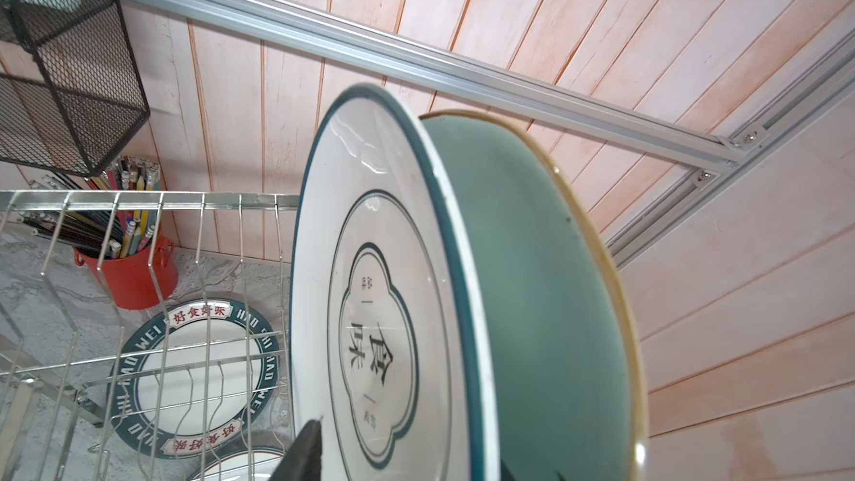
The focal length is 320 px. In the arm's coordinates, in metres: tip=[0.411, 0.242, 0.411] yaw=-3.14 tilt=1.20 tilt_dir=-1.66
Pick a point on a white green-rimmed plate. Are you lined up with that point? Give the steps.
White green-rimmed plate: pixel (383, 277)
Where the gripper would land, going straight down: (385, 436)
Offset right in the image ≈ 0.001 m
Offset up in the image ≈ 0.062 m
Image right, in the arm's axes = (cos(yaw), sin(yaw)) = (cos(-3.14), sin(-3.14)) = (-1.000, -0.002)
Image up, in the arm's axes = (-sin(yaw), cos(yaw)) = (0.002, -1.000)
Move = offset right × image right + offset up × image up = 0.001 × (-1.000, -0.002) + 0.062 × (0.002, -1.000) = (-0.001, -0.062) m
Goal = tip + move = (0.411, 0.242) + (-0.001, -0.062) = (0.410, 0.180) m
Length of the move = √((-0.001)² + (-0.062)²) = 0.062 m
Lined up (within 0.02 m)? 0.062 ≥ 0.02, so no
